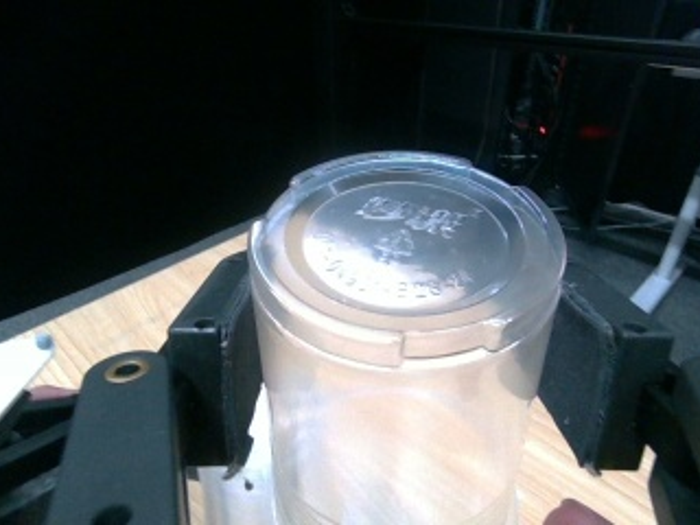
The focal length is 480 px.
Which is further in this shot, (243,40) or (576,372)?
(243,40)

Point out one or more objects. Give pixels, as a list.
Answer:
- single clear plastic cup (403, 329)

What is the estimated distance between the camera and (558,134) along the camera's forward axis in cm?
190.6

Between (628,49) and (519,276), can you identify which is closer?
(519,276)

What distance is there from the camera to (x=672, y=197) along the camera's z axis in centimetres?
182.5

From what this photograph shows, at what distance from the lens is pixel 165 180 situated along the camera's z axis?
113.4cm

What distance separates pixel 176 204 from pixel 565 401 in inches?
47.45

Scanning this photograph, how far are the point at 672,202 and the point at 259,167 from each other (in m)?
1.582

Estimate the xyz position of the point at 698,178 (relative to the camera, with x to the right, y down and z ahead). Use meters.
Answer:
(0.994, -0.240, 1.350)

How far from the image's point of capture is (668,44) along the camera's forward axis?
0.841 meters

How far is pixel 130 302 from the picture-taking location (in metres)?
0.537

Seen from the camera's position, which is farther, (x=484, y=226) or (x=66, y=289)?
(x=66, y=289)

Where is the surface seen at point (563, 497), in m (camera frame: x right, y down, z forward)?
(0.152, 0.168, 0.338)

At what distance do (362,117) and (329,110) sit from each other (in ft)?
0.516

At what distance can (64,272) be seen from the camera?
1.023m

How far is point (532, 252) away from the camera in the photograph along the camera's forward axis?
2.84 inches

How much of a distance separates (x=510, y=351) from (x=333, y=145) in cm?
153.0

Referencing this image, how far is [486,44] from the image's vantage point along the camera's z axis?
1.006 metres
